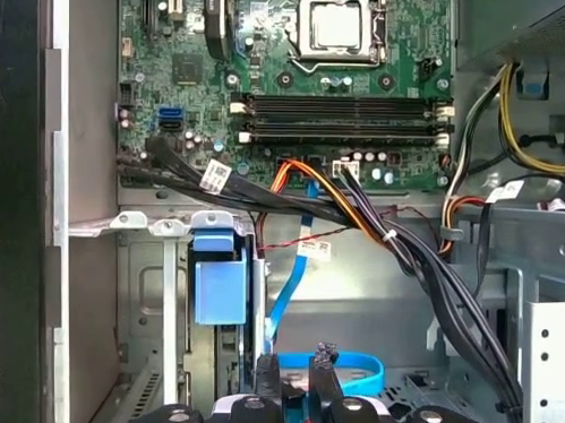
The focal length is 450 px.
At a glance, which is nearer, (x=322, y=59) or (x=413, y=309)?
(x=322, y=59)

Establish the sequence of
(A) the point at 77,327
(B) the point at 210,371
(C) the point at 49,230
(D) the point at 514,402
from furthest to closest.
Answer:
(A) the point at 77,327 → (D) the point at 514,402 → (B) the point at 210,371 → (C) the point at 49,230

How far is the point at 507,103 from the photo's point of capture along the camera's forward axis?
31.7cm

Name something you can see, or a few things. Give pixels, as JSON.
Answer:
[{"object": "blue flat cable", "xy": [348, 372]}]

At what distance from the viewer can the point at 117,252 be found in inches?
13.05

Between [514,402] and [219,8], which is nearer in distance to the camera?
[514,402]

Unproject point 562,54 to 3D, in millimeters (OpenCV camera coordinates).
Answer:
(192, -108, 309)

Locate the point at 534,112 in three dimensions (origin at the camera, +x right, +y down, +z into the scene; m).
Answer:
(0.197, -0.078, 0.353)

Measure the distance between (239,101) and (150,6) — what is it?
0.305ft

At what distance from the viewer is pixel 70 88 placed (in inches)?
9.25

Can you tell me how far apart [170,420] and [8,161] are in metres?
0.118

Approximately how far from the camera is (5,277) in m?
0.162

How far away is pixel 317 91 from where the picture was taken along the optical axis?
0.326 meters

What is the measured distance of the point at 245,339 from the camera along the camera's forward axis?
197 millimetres

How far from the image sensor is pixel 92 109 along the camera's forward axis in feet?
0.874

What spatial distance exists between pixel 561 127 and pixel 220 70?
0.268 metres

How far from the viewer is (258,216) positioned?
10.90 inches

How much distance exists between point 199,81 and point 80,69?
0.090 meters
